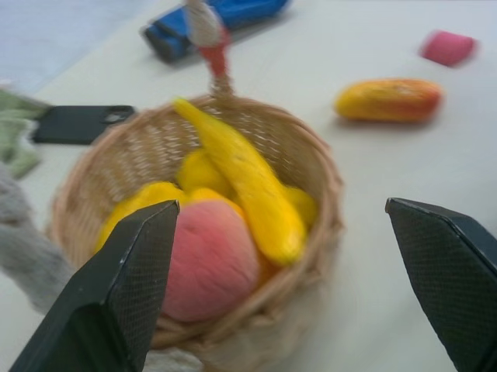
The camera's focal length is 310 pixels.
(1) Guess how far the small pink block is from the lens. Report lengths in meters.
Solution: 0.436 m.
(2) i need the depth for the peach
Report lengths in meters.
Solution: 0.158 m.
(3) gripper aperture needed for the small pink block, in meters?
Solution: 0.067 m.
